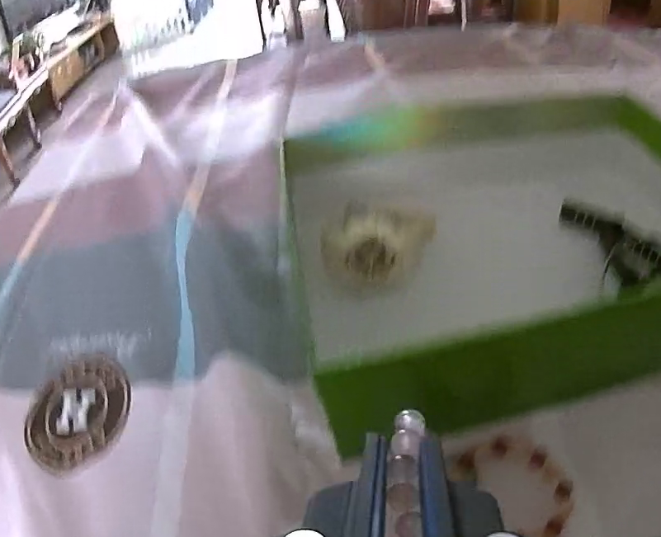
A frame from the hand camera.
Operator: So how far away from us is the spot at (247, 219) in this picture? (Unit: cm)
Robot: The spot at (247, 219) lies at roughly 40.3 cm from the camera.
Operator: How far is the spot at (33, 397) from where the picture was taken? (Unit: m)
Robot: The camera is separated from the spot at (33, 397) by 0.298 m.
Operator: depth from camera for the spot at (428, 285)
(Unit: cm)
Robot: Looking through the camera, the spot at (428, 285) is about 31.1 cm away.
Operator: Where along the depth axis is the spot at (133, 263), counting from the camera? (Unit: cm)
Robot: The estimated depth of the spot at (133, 263) from the camera is 38.6 cm.
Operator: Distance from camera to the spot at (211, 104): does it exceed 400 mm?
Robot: yes
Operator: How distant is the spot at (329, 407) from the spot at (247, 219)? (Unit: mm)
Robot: The spot at (247, 219) and the spot at (329, 407) sit about 232 mm from each other.
